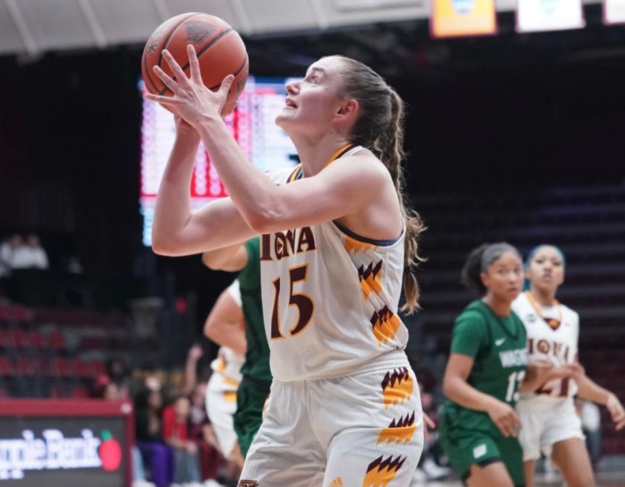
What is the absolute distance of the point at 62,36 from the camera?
14.0 meters

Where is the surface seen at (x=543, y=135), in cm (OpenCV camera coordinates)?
(436, -203, 1952)

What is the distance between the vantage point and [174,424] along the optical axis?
10.9 m

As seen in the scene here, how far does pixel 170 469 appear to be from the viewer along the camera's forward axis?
10477 millimetres

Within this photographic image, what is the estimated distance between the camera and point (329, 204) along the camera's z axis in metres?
2.64

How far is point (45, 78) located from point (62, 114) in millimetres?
664

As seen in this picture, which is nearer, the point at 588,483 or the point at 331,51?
the point at 588,483

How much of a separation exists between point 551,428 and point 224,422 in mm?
1832

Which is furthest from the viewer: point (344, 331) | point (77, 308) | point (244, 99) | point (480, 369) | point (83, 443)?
point (77, 308)

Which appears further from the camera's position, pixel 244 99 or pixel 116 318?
pixel 116 318

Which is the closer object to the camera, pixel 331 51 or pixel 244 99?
pixel 244 99

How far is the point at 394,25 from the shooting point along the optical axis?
1444 cm

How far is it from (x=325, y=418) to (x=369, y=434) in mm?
120

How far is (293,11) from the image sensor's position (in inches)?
518

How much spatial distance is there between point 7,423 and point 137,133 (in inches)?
439

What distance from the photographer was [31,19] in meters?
13.9

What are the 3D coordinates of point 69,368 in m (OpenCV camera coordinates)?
(-3.21, 1.65, 13.66)

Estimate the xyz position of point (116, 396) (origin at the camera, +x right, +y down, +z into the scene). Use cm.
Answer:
(-198, 155, 1050)

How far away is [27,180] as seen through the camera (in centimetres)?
1747

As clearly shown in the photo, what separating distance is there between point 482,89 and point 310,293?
17.5 meters

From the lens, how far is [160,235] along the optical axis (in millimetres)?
2891

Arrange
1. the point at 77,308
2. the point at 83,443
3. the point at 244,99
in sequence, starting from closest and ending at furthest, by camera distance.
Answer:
the point at 83,443, the point at 244,99, the point at 77,308

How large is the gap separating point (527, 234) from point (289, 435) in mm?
15864
